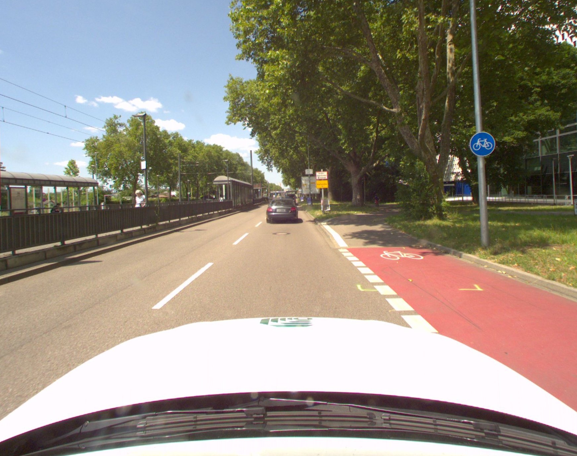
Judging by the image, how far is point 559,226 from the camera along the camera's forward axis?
1094cm

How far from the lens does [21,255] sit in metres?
6.77

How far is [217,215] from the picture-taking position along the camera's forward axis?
2414 cm

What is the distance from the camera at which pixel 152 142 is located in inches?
2342

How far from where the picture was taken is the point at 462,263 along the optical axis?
7198mm

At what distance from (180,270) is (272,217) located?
10.9 metres

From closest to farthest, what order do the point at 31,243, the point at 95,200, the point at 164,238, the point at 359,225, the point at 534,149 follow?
the point at 31,243
the point at 164,238
the point at 359,225
the point at 534,149
the point at 95,200

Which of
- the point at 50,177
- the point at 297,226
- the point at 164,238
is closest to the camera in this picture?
the point at 164,238

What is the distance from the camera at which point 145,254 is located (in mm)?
8634

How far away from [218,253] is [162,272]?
2328mm

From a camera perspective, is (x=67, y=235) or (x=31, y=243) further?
(x=67, y=235)

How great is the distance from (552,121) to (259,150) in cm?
4848

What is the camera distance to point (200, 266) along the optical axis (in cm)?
729

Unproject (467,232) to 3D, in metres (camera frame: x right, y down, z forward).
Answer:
(5.59, 0.11, 10.30)

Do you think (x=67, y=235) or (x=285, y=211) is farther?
(x=285, y=211)

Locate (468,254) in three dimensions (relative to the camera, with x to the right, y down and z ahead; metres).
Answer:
(4.17, 0.59, 7.71)

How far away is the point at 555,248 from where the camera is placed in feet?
23.0

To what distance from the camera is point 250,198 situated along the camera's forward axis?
44938 mm

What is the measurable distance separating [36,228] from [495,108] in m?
17.7

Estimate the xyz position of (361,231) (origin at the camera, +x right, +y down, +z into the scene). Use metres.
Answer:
(2.82, 0.12, 12.70)

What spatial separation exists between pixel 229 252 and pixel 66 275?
376cm

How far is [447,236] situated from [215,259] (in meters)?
6.93

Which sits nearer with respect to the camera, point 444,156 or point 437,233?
point 437,233
